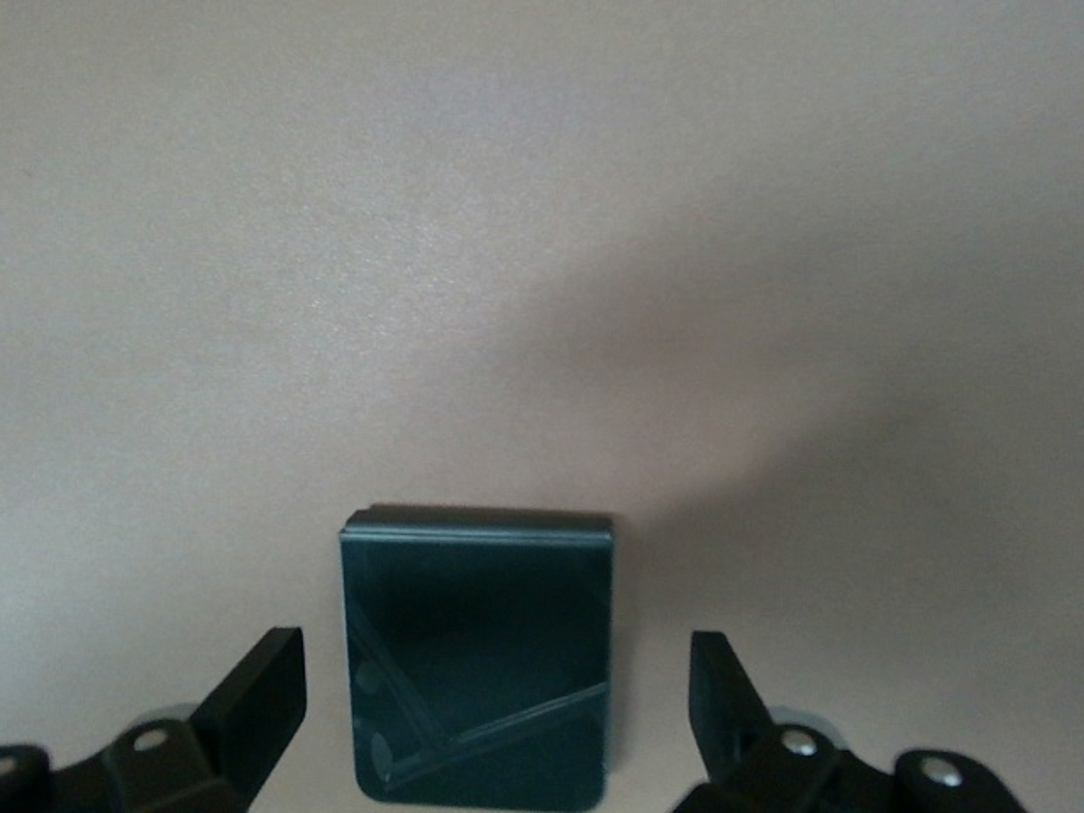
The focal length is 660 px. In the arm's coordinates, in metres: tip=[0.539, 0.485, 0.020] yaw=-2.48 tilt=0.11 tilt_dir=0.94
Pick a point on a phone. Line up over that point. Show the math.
Phone: at (476, 661)
Spot straight below the gripper: (511, 620)
Gap right in the image: about -0.011 m
Gap up in the image: about -0.012 m
Image right, in the arm's axes = (cos(yaw), sin(yaw)) = (cos(-2.48), sin(-2.48)) = (-0.789, -0.614)
Image up, in the arm's axes = (-sin(yaw), cos(yaw)) = (0.614, -0.789)
Move = gap right * image right + gap up * image up = -0.011 * (-0.789, -0.614) + (-0.012) * (0.614, -0.789) = (0.001, 0.016) m
Goal = tip + move = (0.539, 0.485) + (0.001, 0.016) = (0.540, 0.501) m
Distance to move = sqrt(0.001^2 + 0.016^2) = 0.016 m
Already lined up (within 0.02 m)? 0.016 < 0.02, so yes
